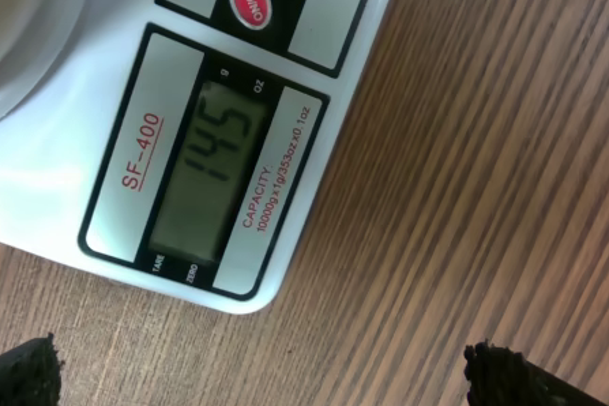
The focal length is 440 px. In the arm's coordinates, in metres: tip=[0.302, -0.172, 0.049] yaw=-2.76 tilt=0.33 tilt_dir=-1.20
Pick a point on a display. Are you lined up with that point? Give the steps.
Display: at (206, 188)
Spot straight below the gripper: (271, 299)
Error right in the image ≈ -0.019 m
Error up in the image ≈ 0.035 m
Image right, in the arm's axes = (cos(yaw), sin(yaw)) = (cos(-2.76), sin(-2.76)) = (-0.928, -0.372)
Image up, in the arm's axes = (-sin(yaw), cos(yaw)) = (0.372, -0.928)
Move = error right · image right + error up · image up = -0.019 · (-0.928, -0.372) + 0.035 · (0.372, -0.928) = (0.031, -0.025) m
Goal = tip + move = (0.302, -0.172) + (0.031, -0.025) = (0.333, -0.197) m
Length of the move = √(0.031² + (-0.025)²) = 0.040 m
Lined up (within 0.02 m)? 0.040 ≥ 0.02, so no
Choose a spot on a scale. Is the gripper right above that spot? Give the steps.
Scale: at (142, 176)
Spot straight below the gripper: (271, 299)
Error right in the image ≈ -0.038 m
Error up in the image ≈ 0.038 m
Image right, in the arm's axes = (cos(yaw), sin(yaw)) = (cos(-2.76), sin(-2.76)) = (-0.928, -0.372)
Image up, in the arm's axes = (-sin(yaw), cos(yaw)) = (0.372, -0.928)
Move = error right · image right + error up · image up = -0.038 · (-0.928, -0.372) + 0.038 · (0.372, -0.928) = (0.049, -0.021) m
Goal = tip + move = (0.302, -0.172) + (0.049, -0.021) = (0.351, -0.193) m
Length of the move = √(0.049² + (-0.021)²) = 0.053 m
Lined up (within 0.02 m)? 0.053 ≥ 0.02, so no
